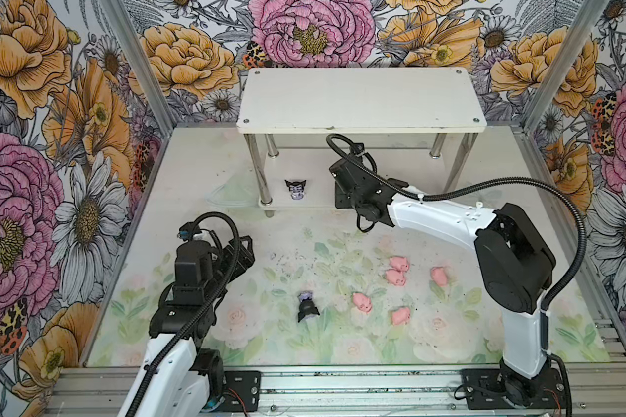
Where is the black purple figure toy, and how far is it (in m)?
(306, 307), 0.838 m
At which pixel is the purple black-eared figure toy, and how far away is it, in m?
(296, 189), 0.927 m
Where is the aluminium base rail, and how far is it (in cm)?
(321, 389), 76.7 cm
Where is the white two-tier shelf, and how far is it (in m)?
(272, 103), 0.796 m
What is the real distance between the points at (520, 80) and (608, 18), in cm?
27.1
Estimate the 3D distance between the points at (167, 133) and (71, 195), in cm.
46.6
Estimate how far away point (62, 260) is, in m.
0.78
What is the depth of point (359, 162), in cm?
72.9
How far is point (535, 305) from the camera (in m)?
0.53
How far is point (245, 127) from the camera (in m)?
0.75
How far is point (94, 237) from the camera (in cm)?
88.2
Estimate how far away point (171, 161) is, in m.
1.13
